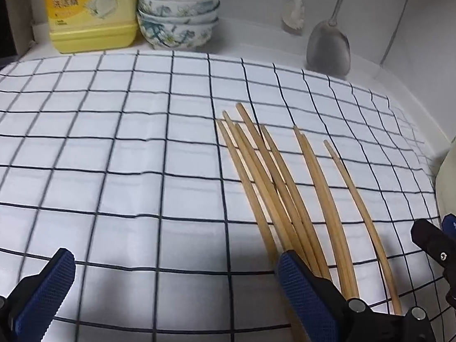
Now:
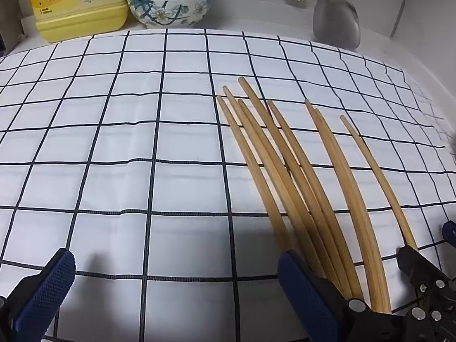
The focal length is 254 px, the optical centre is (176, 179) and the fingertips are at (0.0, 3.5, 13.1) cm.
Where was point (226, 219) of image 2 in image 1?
[223, 225]
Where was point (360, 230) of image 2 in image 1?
[334, 239]
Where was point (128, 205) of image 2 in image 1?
[142, 211]
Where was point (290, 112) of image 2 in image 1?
[279, 137]
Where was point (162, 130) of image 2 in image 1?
[170, 147]
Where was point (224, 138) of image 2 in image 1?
[222, 157]
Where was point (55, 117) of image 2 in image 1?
[73, 128]
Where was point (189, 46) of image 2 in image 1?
[193, 70]
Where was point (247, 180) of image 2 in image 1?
[240, 194]
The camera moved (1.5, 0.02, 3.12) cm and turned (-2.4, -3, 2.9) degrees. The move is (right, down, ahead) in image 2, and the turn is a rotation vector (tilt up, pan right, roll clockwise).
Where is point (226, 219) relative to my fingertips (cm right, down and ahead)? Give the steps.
Same point in image 1: (223, 225)
Lens distortion: small
Corrected for the turn = (223, 225) rotated by (2.4, 3, -2.9) degrees = (239, 212)
Shift in x = 239 − 226 = 13 px
Pixels from centre = 239 − 176 = 63 px
Depth = (focal length × move right − pixels from centre × move ahead) ÷ shift = (254 × 1.5 − 63 × 3.12) ÷ 13 = (381 − 196.56) ÷ 13 = 184.44 ÷ 13 = 14.2 cm
Right of the camera = (x − centre x) × depth ÷ focal length = (226 − 176) × 14.2 ÷ 254 = 2.8 cm
Down from the camera = (y − centre y) × depth ÷ focal length = (219 − 179) × 14.2 ÷ 254 = 2.2 cm
Offset = (right, down, depth) − fingertips = (2.8, 2.2, 14.2) − (0.0, 3.5, 13.1) = (2.8, -1.3, 1.1) cm
Would closing now pinch that exact spot? maybe
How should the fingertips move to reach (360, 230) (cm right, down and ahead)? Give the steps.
Same point in image 1: (334, 239)
Lens distortion: too large to triangulate
Depth ≈ 13.6 cm
Right of the camera ≈ 12.4 cm
Down from the camera ≈ 3.4 cm
Offset = (right, down, depth) − fingertips = (12.4, 3.4, 13.6) − (0.0, 3.5, 13.1) = (12.4, -0.1, 0.5) cm
Would closing now pinch that exact spot? no
